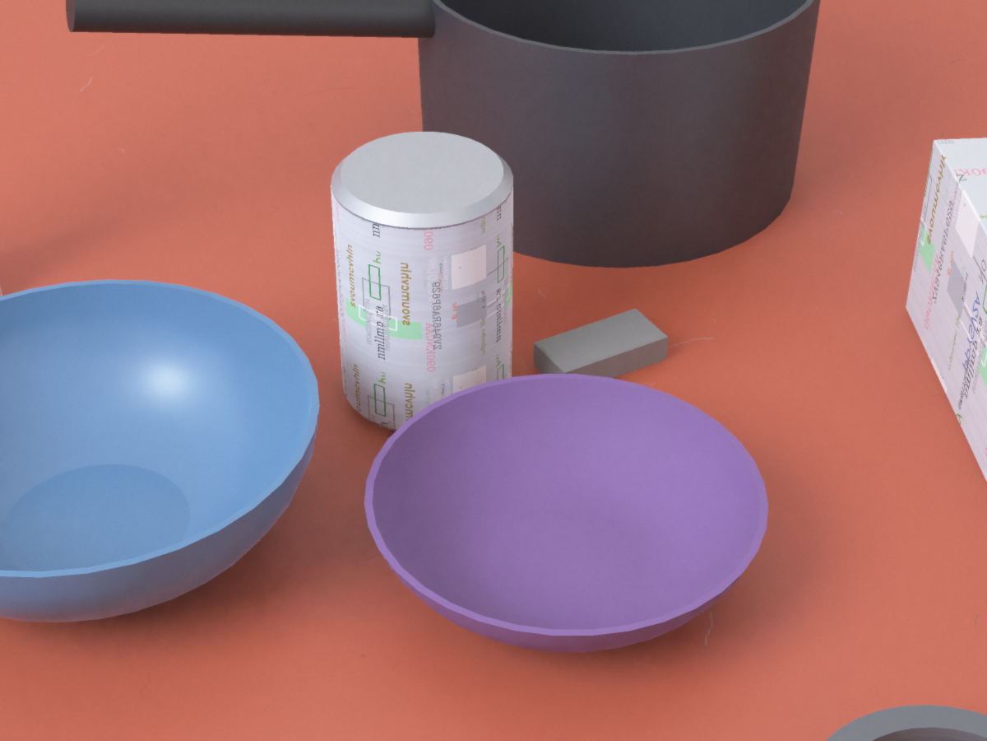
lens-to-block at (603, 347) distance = 31.3 inches
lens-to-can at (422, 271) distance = 28.1 inches
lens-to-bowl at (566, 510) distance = 28.4 inches
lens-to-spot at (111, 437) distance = 29.7 inches
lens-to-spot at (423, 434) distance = 28.2 inches
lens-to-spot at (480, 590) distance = 27.0 inches
